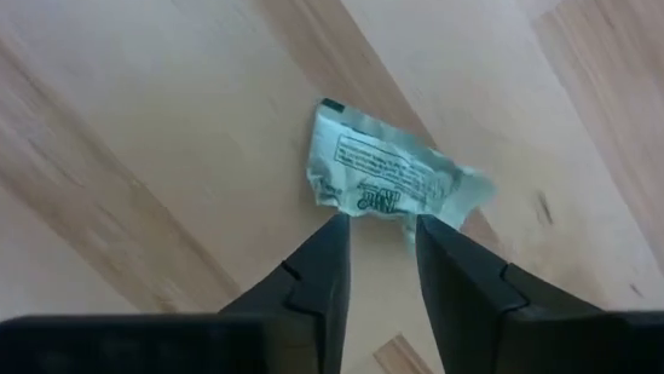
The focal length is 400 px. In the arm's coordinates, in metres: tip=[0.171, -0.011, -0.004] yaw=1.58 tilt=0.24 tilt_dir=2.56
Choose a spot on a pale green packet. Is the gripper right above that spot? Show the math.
Pale green packet: at (376, 174)
Where the gripper would land: (384, 224)
Gap right in the image ≈ -0.003 m
Gap up in the image ≈ 0.015 m
Image right, in the arm's axes = (cos(yaw), sin(yaw)) = (cos(1.58), sin(1.58)) = (-0.009, 1.000)
Image up, in the arm's axes = (-sin(yaw), cos(yaw)) = (-1.000, -0.009)
Move = gap right · image right + gap up · image up = -0.003 · (-0.009, 1.000) + 0.015 · (-1.000, -0.009) = (-0.015, -0.003) m
Goal = tip + move = (0.171, -0.011) + (-0.015, -0.003) = (0.156, -0.014) m
Length of the move = √((-0.015)² + (-0.003)²) = 0.015 m
Lined up (within 0.02 m)? 0.015 < 0.02, so yes
